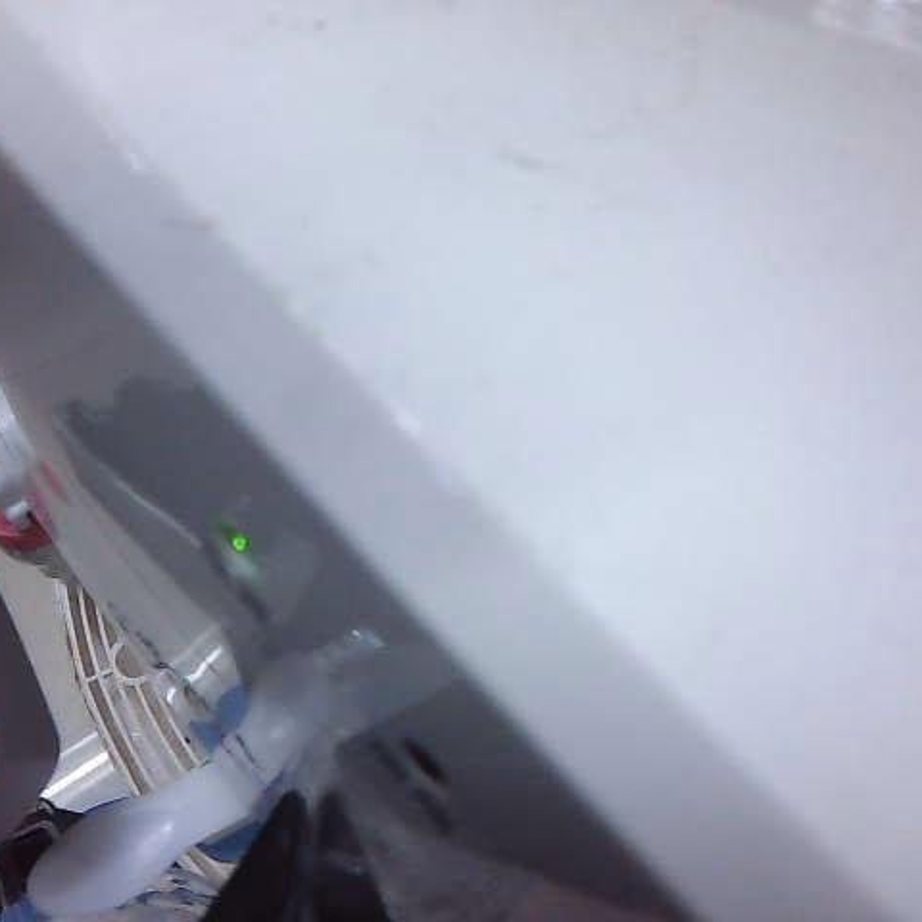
Input: State the gripper-frame displacement from the fingertips to the vertical switch at (152,824). Reply in plain English.
Output: The fingertips will meet the vertical switch at (152,824) after a gripper-frame move of 4.3 cm left, 8.6 cm down and 5.8 cm forward.
